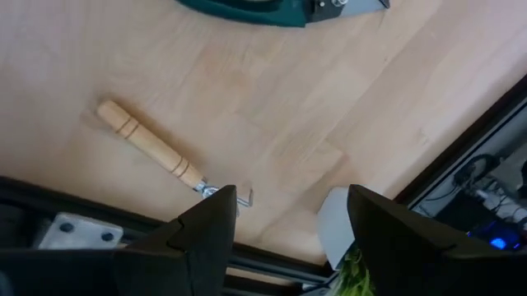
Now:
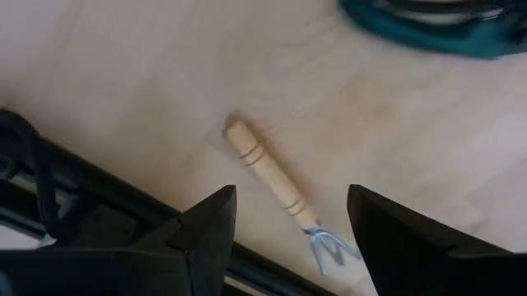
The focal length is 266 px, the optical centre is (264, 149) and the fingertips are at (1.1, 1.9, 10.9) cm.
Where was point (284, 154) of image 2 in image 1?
[158, 124]
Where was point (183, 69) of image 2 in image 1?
[37, 55]
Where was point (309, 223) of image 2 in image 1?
[195, 181]
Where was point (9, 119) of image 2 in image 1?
out of view
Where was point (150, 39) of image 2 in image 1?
out of view
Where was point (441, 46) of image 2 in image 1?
[262, 20]
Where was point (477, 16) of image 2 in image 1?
out of view
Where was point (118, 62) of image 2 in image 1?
out of view
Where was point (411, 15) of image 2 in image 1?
out of view
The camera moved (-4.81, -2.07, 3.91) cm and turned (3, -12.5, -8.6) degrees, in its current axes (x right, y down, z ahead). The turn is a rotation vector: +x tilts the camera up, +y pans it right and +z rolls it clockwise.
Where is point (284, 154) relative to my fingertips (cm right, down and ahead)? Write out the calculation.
Same point in image 1: (158, 124)
Lens distortion: small
With the camera's turn undone = (158, 124) rotated by (-3, 12.5, 8.6) degrees = (224, 129)
Shift in x = 224 - 284 = -60 px
Pixels from centre = 224 - 264 = -40 px
Depth = (focal length * move right - pixels from centre * move ahead) / shift = (266 * (-4.81) - (-40) * 3.91) / (-60) = (-1279.46 - (-156.4)) / (-60) = -1123.06 / (-60) = 18.7 cm
Right of the camera = (x - centre x) * depth / focal length = (284 - 264) * 18.7 / 266 = 1.4 cm
Down from the camera = (y - centre y) * depth / focal length = (154 - 149) * 18.7 / 266 = 0.4 cm
From the fingertips = (right, down, depth) - fingertips = (1.4, 0.4, 18.7) - (1.1, 1.9, 10.9) = (0.3, -1.5, 7.8) cm
Would the fingertips close on that exact spot? no
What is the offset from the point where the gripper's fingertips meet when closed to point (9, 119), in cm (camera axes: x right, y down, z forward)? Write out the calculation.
Same point in image 1: out of view, so can't triangulate
Depth by eye ~ 16.5 cm
Right of the camera ~ -16.1 cm
Down from the camera ~ -1.9 cm
From the fingertips = (right, down, depth) - fingertips = (-16.1, -1.9, 16.5) - (1.1, 1.9, 10.9) = (-17.2, -3.8, 5.6) cm
Would the fingertips close on that exact spot? no
